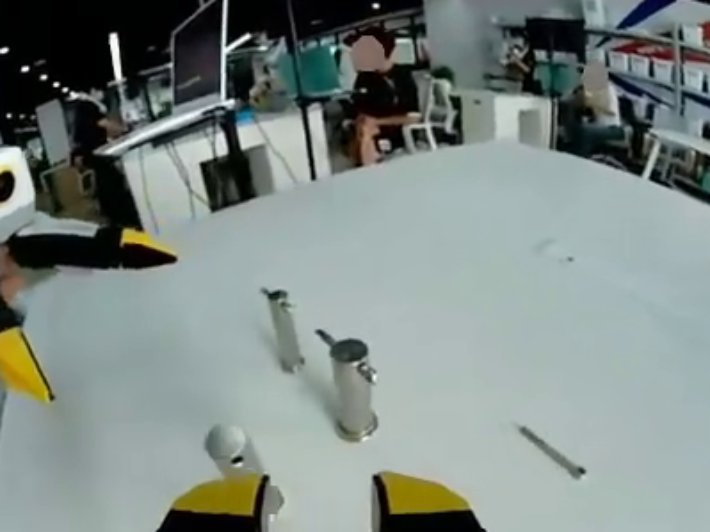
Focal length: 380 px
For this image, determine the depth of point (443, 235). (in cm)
Roughly 44.7 cm.
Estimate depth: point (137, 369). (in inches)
Roughly 10.6 in.
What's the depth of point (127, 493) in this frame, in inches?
Roughly 6.5 in.
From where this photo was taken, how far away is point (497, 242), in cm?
Roughly 42.2 cm.
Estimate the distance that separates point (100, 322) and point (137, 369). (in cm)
Roughly 11.6 cm.
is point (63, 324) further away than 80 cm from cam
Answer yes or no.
No.
